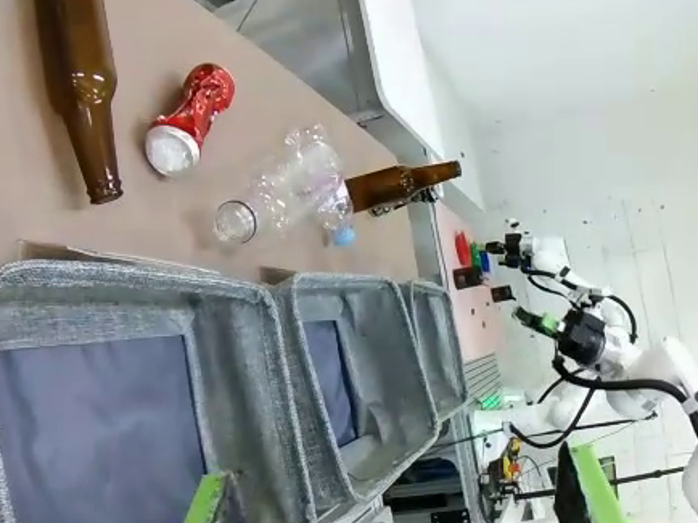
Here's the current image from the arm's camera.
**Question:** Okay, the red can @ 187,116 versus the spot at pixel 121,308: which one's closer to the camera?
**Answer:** I'd say the spot at pixel 121,308.

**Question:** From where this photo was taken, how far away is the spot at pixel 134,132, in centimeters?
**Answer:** It's about 48.3 centimeters away.

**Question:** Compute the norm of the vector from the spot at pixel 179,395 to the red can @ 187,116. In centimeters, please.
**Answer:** Straight line: 24.2 centimeters.

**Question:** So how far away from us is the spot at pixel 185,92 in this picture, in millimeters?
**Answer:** It's 521 millimeters away.

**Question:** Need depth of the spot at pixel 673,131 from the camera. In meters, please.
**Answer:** 3.149 meters.

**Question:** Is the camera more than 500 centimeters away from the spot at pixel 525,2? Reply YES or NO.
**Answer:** NO

